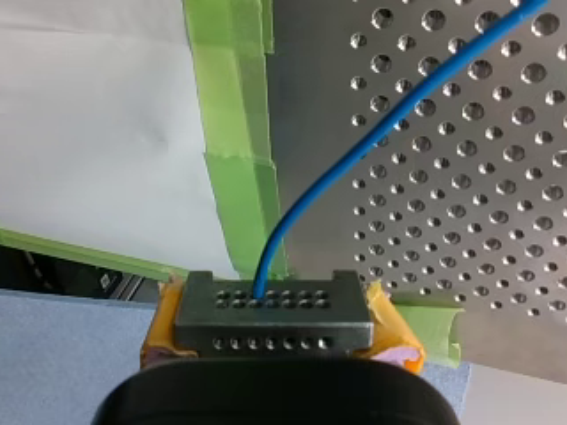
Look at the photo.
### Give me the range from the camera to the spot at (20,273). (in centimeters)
79.9 cm.

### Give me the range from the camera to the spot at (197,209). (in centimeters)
35.6 cm.

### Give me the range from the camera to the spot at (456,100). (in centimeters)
24.1 cm.

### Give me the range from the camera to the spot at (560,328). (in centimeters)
32.3 cm.

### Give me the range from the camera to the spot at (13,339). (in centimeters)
47.5 cm.

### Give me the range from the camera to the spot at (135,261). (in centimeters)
44.0 cm.

